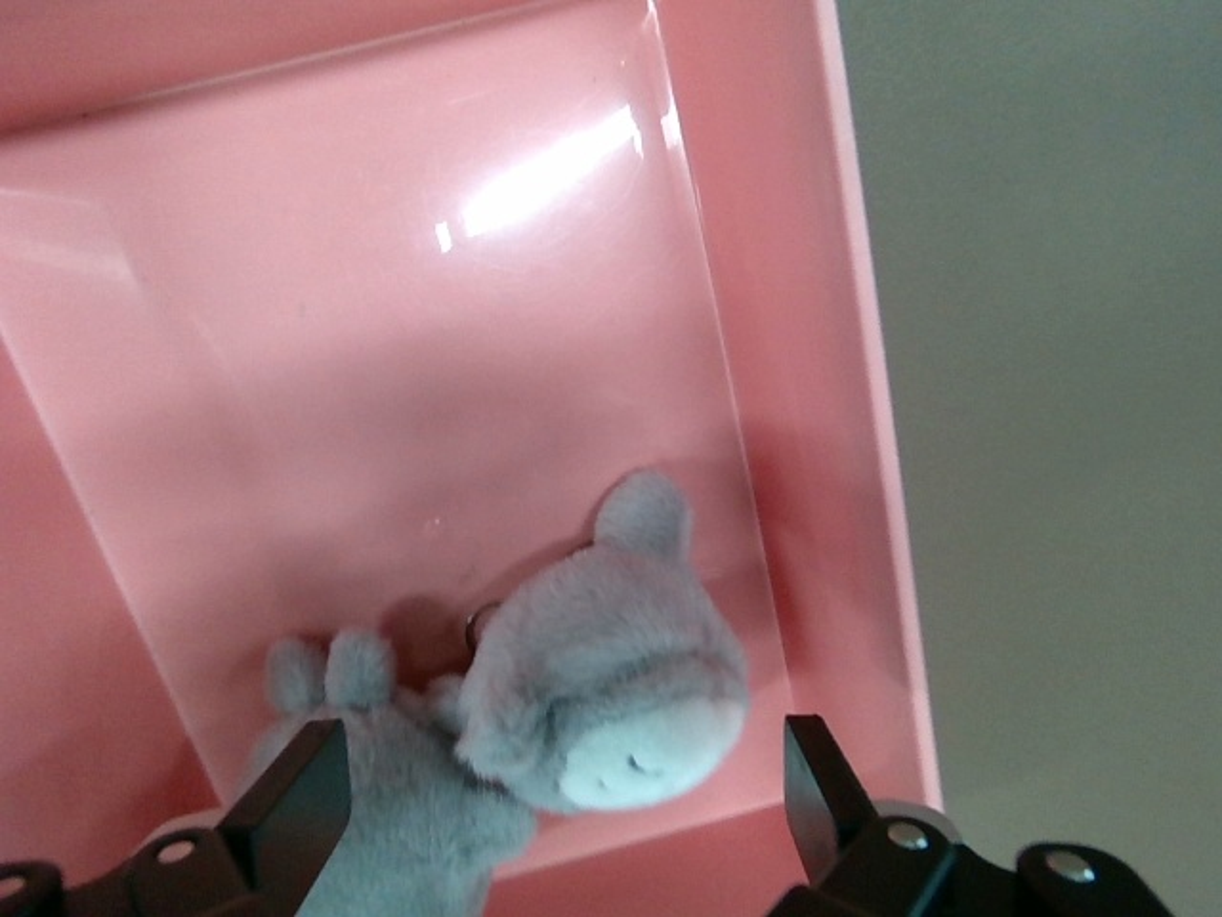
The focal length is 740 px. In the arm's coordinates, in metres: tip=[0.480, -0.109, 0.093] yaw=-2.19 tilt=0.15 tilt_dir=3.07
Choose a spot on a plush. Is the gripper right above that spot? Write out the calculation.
Plush: pixel (594, 688)
Spot straight below the gripper: (562, 644)
Error right in the image ≈ 0.008 m
Error up in the image ≈ -0.009 m
Image right, in the arm's axes = (cos(yaw), sin(yaw)) = (cos(-2.19), sin(-2.19)) = (-0.580, -0.814)
Image up, in the arm's axes = (-sin(yaw), cos(yaw)) = (0.814, -0.580)
Move = error right · image right + error up · image up = 0.008 · (-0.580, -0.814) + (-0.009) · (0.814, -0.580) = (-0.012, -0.001) m
New position = tip + move = (0.480, -0.109) + (-0.012, -0.001) = (0.468, -0.110) m
Length of the move = √((-0.012)² + (-0.001)²) = 0.012 m
Lined up (within 0.02 m)? 0.012 < 0.02, so yes
